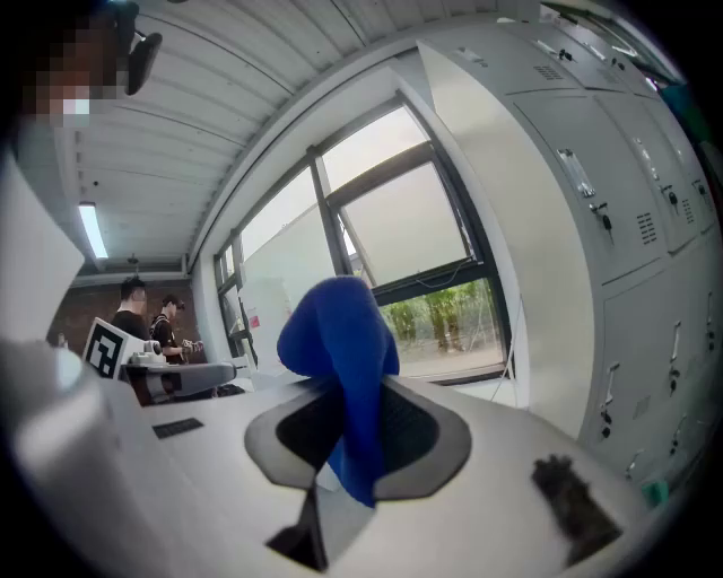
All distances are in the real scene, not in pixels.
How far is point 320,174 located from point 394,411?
164.4 centimetres

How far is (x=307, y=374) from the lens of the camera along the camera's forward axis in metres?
0.104

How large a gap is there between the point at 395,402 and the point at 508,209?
0.656m

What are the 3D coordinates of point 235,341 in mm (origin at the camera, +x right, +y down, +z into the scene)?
(-2057, 852, 2297)

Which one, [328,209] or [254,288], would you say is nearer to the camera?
[254,288]

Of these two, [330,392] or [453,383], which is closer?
[330,392]

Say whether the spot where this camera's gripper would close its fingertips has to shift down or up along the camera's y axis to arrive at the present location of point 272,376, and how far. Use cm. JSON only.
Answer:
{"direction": "down", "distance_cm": 37.1}

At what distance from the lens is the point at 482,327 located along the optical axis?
1047 millimetres

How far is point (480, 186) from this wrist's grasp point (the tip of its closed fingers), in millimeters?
840

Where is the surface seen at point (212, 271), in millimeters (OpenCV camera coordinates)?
(-2598, -296, 2370)

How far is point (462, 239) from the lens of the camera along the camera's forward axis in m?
1.067

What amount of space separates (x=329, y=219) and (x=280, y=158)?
36.53 inches

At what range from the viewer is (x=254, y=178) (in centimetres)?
142.7

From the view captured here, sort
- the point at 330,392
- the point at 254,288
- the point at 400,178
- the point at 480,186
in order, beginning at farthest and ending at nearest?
1. the point at 400,178
2. the point at 254,288
3. the point at 480,186
4. the point at 330,392

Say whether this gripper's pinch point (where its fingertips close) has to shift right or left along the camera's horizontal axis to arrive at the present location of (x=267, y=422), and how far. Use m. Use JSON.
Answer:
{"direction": "left", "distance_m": 0.029}

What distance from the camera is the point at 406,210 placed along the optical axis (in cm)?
116.0

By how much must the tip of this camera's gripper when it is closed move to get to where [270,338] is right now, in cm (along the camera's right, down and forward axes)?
(-47.9, 20.6, 70.1)

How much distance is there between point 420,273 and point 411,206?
53.5 centimetres

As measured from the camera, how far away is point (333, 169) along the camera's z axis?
1342 millimetres

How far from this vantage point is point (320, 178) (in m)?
1.265

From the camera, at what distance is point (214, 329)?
2149mm

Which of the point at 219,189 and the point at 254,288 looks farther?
the point at 219,189

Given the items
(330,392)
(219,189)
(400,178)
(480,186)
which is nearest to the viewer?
(330,392)

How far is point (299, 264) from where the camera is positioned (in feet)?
5.011

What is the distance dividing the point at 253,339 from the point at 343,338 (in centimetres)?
95.3

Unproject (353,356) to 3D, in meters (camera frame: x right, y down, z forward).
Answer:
(-0.006, 0.036, 0.087)

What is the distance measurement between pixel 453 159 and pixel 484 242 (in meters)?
0.504
